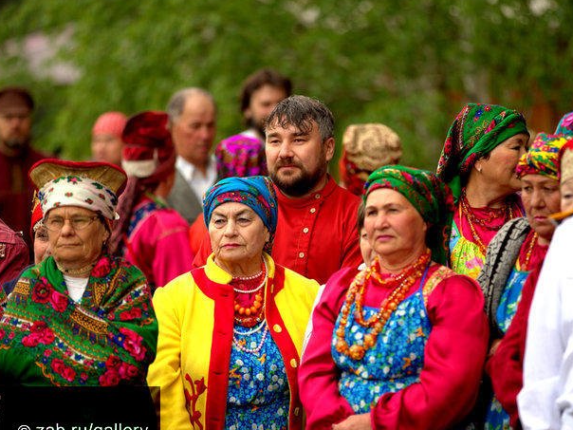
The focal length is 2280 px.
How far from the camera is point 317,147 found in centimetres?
1146

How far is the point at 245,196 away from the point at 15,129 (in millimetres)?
7835

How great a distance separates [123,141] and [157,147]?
33cm

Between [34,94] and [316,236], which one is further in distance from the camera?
[34,94]

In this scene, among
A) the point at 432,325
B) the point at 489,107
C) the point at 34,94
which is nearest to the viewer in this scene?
the point at 432,325

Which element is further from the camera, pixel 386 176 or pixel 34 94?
pixel 34 94

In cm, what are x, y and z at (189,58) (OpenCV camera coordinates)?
(-107, -173, 2527)

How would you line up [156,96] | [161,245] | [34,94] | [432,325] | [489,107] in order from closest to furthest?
[432,325] → [489,107] → [161,245] → [156,96] → [34,94]

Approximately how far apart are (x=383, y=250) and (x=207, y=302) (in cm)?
112

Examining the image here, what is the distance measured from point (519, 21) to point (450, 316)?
13.5 m

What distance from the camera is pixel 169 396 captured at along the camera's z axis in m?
9.78

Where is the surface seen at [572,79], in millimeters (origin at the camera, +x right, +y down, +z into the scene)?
(2706, -1284, 21584)

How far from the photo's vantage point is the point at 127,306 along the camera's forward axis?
10.2m

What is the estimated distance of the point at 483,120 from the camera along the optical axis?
10.6m

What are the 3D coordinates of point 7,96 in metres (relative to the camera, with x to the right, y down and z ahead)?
(-2.22, -0.94, 18.22)

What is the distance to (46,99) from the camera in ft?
103

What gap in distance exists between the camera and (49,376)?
385 inches

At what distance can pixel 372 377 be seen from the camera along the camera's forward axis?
9017 millimetres

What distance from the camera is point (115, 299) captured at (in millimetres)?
10165

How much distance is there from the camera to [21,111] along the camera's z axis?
17905mm

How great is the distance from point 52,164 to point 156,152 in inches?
172

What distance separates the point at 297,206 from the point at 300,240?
244mm
